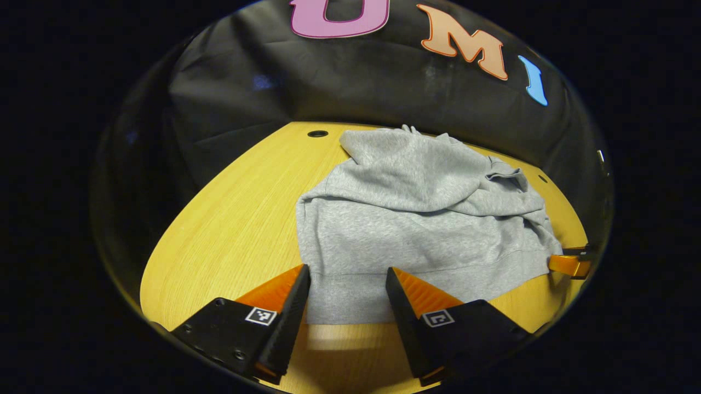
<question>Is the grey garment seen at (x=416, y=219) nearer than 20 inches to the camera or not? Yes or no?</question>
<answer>Yes</answer>
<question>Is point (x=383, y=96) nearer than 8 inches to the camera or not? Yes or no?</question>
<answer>No</answer>
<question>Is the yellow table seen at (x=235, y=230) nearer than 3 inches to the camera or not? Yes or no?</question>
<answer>No</answer>
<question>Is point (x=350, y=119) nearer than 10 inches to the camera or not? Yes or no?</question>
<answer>No</answer>
